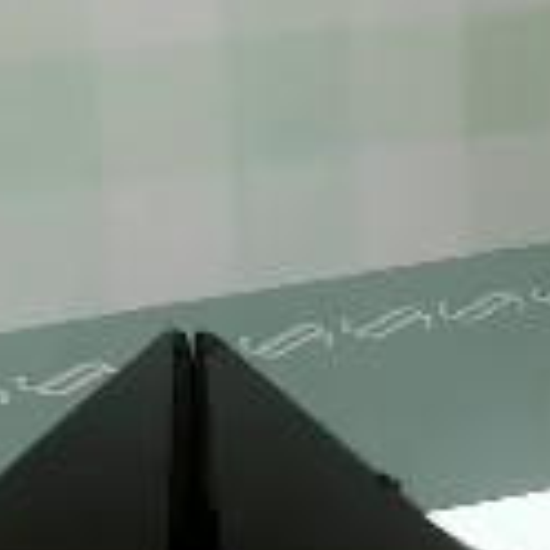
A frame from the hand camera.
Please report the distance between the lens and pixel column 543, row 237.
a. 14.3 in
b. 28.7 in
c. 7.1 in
a.
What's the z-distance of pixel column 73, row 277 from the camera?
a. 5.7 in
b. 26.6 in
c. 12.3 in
c.
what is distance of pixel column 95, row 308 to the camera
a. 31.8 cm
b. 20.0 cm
a.
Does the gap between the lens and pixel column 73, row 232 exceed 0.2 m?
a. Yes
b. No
a.
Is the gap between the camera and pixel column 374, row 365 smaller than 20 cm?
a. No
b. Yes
a.
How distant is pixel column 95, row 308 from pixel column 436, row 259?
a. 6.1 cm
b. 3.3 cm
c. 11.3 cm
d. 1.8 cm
c.
